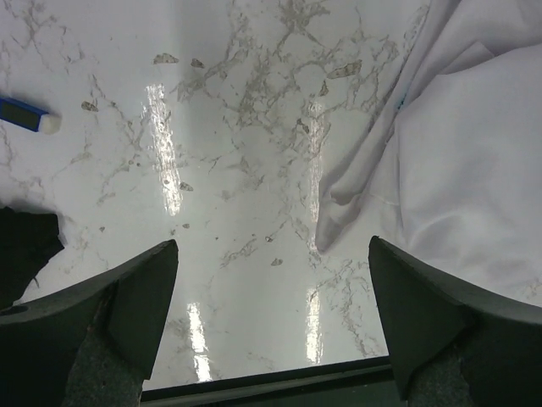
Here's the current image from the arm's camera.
Taking the spot at column 44, row 337 as the reference, how far behind it is the spot at column 227, row 230 in depth in centimeters?
Answer: about 21.4 centimetres
What's the distance from my viewpoint to the spot at column 482, row 299 in centimeters?
Answer: about 8.1 centimetres
Which one is less deep in the scene, the spot at column 78, row 310 or the spot at column 511, row 91?
Answer: the spot at column 78, row 310
Distance of the spot at column 316, row 164 from camera < 60 centimetres?
Answer: yes
What's the z-distance of the spot at column 222, row 150 from the camera in centimeters?
Answer: about 25.0 centimetres
